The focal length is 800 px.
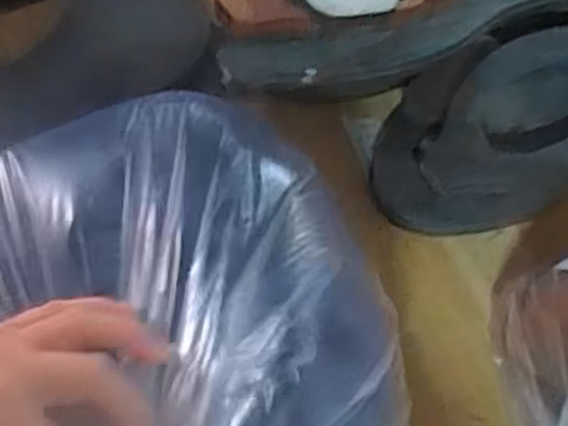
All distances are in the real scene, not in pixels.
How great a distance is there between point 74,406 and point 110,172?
0.441 feet

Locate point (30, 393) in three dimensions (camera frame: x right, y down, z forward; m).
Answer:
(-0.102, 0.072, 0.316)

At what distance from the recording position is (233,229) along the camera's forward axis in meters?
0.392

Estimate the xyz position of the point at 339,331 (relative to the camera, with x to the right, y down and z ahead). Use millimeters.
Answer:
(27, 59, 398)

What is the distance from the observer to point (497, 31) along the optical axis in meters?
0.556

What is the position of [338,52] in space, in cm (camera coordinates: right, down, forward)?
(3.3, -9.7, 49.7)

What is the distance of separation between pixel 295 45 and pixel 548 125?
17.4 cm

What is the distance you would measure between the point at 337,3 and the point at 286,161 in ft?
0.305

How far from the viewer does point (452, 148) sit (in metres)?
0.508

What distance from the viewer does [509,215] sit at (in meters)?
0.537

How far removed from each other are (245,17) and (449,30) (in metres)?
0.146

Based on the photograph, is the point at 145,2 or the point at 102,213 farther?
the point at 145,2

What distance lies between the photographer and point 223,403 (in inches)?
13.07

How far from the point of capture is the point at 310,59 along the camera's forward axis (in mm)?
497

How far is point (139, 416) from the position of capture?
0.336 m

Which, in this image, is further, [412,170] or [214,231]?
[412,170]

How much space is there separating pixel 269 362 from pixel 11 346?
107mm

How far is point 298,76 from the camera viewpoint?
0.487m

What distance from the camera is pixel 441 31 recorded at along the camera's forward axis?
0.533 meters

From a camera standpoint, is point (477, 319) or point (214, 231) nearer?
point (214, 231)

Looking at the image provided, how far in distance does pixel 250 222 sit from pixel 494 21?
256mm
